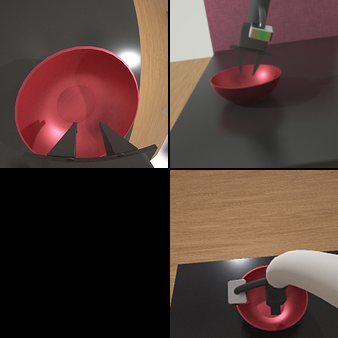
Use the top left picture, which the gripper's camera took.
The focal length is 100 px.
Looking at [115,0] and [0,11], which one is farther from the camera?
[115,0]

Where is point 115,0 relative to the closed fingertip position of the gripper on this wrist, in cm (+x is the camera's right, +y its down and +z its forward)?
(7.0, -25.0, 4.8)

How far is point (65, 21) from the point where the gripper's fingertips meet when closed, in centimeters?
16.5

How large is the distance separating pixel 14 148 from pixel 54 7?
0.295m

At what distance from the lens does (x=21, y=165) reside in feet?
0.511

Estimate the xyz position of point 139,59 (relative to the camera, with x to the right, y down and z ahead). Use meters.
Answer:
(0.139, -0.060, 0.216)

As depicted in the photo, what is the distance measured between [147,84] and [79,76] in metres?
1.796

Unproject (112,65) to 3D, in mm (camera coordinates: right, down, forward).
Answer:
(41, -28, 137)

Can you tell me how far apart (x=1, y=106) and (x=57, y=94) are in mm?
110

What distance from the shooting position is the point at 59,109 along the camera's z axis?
0.536ft

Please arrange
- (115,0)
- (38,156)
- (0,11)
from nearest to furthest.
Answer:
1. (38,156)
2. (0,11)
3. (115,0)

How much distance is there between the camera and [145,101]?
5.222 ft

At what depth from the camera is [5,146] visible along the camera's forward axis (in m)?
0.137

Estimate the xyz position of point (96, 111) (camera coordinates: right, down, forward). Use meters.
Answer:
(0.025, 0.055, 0.189)

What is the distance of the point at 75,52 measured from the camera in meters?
0.109

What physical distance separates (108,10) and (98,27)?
0.055 m

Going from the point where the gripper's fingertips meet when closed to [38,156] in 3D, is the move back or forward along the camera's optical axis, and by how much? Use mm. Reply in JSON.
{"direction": "back", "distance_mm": 66}

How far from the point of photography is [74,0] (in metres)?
0.139

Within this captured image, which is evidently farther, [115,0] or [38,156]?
[115,0]

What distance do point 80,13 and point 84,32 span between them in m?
0.041

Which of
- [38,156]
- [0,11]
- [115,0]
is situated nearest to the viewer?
[38,156]

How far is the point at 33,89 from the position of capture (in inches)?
4.47

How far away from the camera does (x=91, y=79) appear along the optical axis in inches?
6.68

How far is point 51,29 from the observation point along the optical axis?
139 mm

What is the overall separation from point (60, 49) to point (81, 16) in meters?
0.075

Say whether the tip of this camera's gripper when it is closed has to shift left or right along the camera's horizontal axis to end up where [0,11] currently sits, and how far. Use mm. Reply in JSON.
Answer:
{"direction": "left", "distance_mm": 156}
